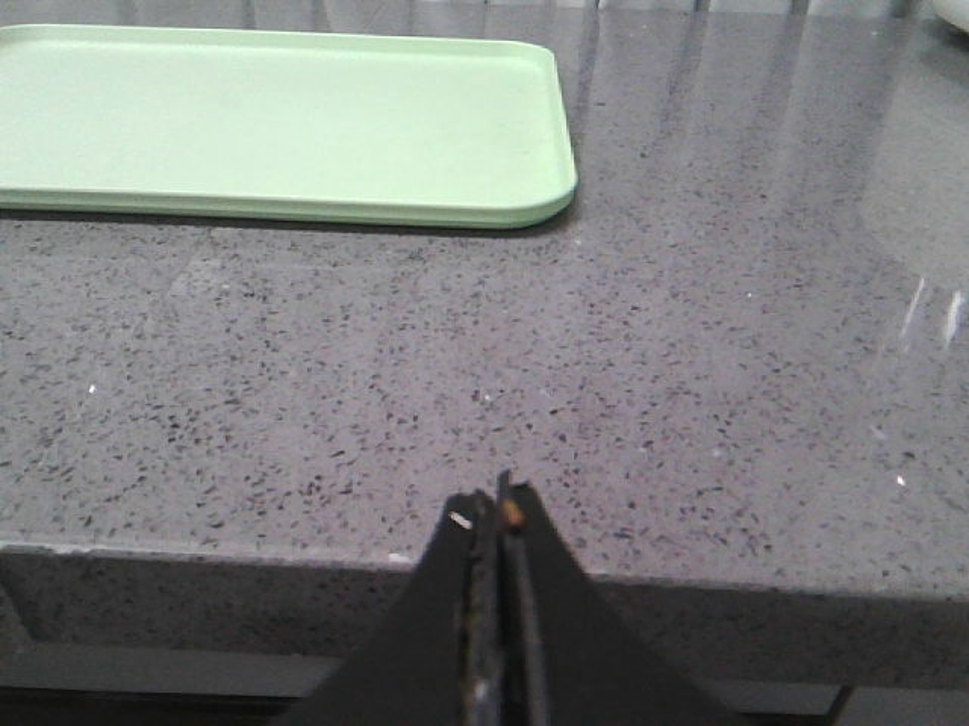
1. What is the fingertip distance to the tray seen at column 126, row 120?
roughly 0.358 m
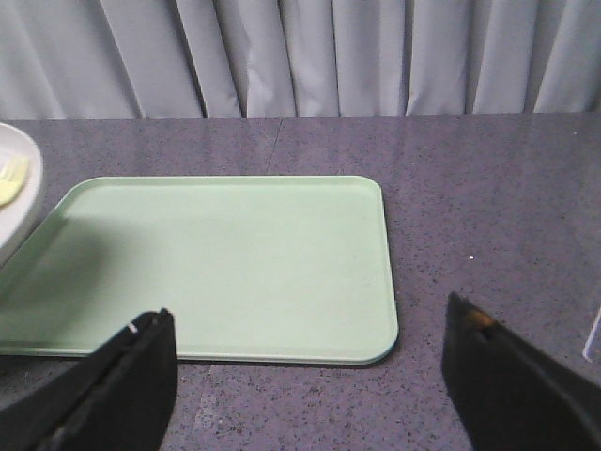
2. What is the fingertip distance to the tray seen at column 268, row 268?
roughly 0.329 m
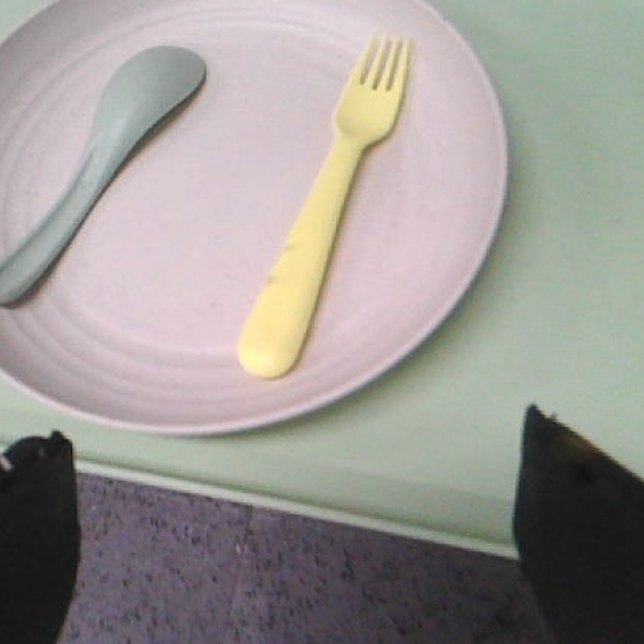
3. What is the fingertip distance to the tray seen at column 592, row 318?
roughly 0.191 m
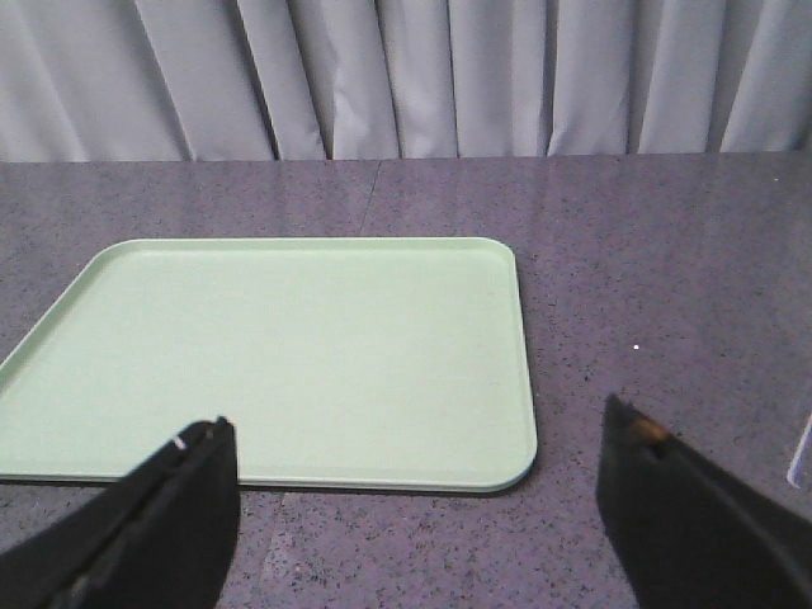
4. What is the fingertip distance to the tray seen at column 362, row 362?
roughly 0.329 m
